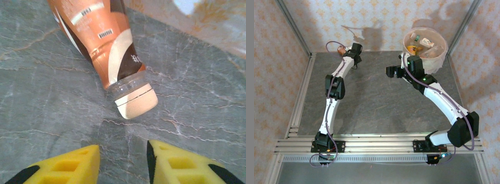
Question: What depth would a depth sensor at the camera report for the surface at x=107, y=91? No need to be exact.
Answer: approx. 14 cm

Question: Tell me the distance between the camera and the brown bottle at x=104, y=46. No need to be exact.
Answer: approx. 10 cm

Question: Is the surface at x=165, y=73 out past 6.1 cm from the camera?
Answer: yes

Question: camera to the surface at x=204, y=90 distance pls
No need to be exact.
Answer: approx. 15 cm

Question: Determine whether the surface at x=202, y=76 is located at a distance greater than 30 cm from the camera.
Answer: no

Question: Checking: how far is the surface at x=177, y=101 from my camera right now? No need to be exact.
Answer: approx. 14 cm

